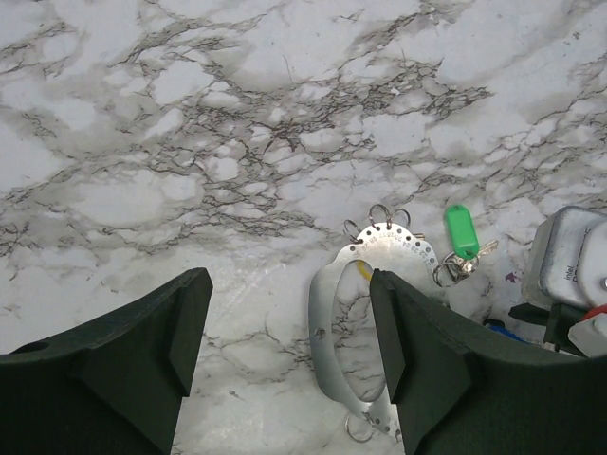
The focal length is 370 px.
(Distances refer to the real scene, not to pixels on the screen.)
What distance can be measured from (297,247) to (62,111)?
258 millimetres

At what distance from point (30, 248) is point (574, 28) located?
0.55 m

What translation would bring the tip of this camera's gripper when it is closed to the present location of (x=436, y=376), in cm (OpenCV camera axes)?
(3.5, 1.3, -6.9)

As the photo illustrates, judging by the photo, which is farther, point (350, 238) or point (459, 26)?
point (459, 26)

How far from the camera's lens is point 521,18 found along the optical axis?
0.36 m

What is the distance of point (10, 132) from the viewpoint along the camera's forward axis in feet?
1.13

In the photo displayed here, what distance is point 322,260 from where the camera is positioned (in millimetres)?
323

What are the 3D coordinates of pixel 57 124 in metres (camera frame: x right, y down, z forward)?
(-0.234, -0.101, 0.346)

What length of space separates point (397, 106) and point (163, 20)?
243 millimetres

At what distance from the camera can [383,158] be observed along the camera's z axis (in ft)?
1.10

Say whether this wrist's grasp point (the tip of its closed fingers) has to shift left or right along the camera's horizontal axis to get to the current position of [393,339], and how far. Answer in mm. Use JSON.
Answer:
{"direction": "right", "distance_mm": 35}

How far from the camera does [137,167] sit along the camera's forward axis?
0.34 m

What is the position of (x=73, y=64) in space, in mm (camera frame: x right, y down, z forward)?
(-225, -161, 355)

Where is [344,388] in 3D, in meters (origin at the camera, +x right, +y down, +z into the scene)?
(0.031, 0.129, 0.307)

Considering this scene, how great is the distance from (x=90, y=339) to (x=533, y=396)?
0.08 m

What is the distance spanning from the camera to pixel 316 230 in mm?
327

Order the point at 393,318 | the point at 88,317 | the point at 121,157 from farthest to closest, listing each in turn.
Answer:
the point at 121,157, the point at 88,317, the point at 393,318

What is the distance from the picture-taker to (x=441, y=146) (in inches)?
13.28

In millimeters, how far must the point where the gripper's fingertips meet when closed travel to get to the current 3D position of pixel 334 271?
176

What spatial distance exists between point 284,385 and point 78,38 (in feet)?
1.25

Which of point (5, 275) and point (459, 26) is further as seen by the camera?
point (459, 26)

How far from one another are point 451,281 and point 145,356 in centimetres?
28.0

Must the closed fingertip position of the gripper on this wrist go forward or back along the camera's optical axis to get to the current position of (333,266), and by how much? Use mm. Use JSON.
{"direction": "forward", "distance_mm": 173}

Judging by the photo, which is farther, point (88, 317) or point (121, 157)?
point (121, 157)

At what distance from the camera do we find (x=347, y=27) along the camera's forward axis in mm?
357

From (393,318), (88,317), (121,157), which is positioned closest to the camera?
(393,318)

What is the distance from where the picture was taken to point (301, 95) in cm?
34.7
